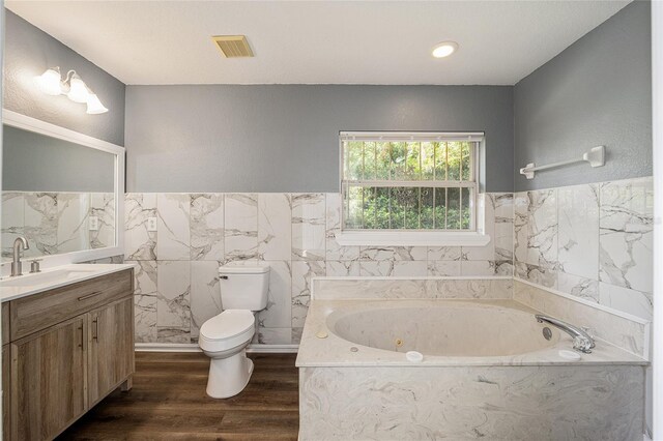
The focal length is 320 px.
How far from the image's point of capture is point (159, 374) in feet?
7.63

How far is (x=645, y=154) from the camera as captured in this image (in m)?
1.57

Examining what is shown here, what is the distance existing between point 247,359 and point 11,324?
1.33 m

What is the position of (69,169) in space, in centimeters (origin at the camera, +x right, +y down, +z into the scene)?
(-182, -36, 222)

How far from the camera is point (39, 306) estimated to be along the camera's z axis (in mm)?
1532

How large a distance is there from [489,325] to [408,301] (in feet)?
1.92

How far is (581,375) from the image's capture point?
1562mm

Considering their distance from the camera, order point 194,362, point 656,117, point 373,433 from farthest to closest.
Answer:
point 194,362, point 373,433, point 656,117

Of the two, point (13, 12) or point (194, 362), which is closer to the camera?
point (13, 12)

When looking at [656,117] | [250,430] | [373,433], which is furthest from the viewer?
[250,430]

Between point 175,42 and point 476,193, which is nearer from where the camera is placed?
point 175,42

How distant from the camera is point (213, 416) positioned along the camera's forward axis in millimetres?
1894

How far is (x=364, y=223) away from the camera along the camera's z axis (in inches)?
107

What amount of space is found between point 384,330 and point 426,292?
0.50 meters

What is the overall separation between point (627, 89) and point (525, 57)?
27.8 inches

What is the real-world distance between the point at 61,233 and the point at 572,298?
3.33 m

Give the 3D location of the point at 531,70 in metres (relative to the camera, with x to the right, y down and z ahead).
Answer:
(1.48, -1.10, 2.36)

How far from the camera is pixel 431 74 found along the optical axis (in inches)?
94.6

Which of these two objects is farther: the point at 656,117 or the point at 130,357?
the point at 130,357

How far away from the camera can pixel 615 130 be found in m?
1.72

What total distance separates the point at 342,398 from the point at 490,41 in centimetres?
223

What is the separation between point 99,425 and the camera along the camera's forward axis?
1.82m

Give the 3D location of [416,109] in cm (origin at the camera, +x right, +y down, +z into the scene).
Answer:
(70, -91, 260)
